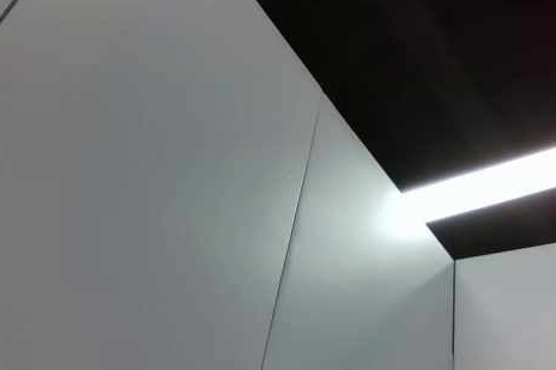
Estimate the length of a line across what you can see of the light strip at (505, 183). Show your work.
True size ~ 16.4 cm
Endpoints: (500, 163), (510, 200)
Apparent size = sqrt((510 - 500)**2 + (200 - 163)**2) = 38 px
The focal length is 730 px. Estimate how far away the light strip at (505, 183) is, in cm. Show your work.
Depth = focal length * true size / apparent size = 730 * 16.4 / 38 = 315.1 cm
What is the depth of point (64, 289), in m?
0.568
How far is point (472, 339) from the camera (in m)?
1.137
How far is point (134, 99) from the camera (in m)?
0.696
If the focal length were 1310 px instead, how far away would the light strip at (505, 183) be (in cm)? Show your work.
Depth = focal length * true size / apparent size = 1310 * 16.4 / 38 = 565.4 cm
